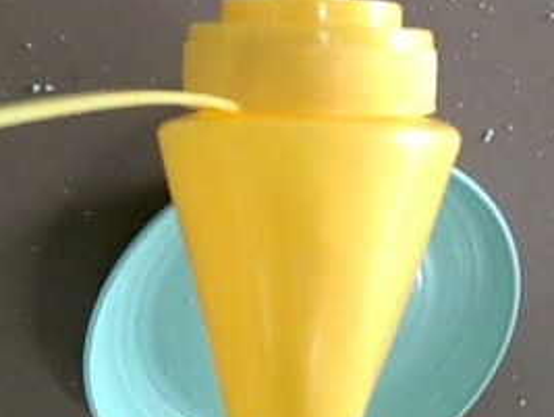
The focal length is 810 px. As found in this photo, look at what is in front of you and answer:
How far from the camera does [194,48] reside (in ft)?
0.371

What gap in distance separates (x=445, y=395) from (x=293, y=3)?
0.329 metres

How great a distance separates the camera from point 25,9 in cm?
28.4

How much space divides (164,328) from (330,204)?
26.2cm

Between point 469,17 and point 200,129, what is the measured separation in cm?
24.7

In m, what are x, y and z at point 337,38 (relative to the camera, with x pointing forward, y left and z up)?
(0.106, -0.008, 0.023)

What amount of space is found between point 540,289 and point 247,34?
0.342 metres

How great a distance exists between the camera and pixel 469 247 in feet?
1.207

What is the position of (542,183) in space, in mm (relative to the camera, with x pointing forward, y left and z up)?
(377, -129, 12)

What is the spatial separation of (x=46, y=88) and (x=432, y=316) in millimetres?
207

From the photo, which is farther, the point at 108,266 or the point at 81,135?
the point at 108,266

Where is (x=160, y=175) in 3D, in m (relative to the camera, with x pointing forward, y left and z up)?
(0.325, 0.045, 0.013)

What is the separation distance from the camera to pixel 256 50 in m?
0.107

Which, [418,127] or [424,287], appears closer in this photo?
[418,127]

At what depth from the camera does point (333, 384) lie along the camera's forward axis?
0.111 metres

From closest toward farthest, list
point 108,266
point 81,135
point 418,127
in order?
1. point 418,127
2. point 81,135
3. point 108,266

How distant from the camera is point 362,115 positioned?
10.7 centimetres

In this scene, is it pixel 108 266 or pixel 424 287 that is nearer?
pixel 108 266

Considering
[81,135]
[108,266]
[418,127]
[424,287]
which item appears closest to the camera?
[418,127]

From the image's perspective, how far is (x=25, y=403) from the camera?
365 mm

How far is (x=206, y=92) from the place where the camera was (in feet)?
0.363

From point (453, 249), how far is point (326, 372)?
0.888ft

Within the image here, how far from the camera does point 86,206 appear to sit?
325mm
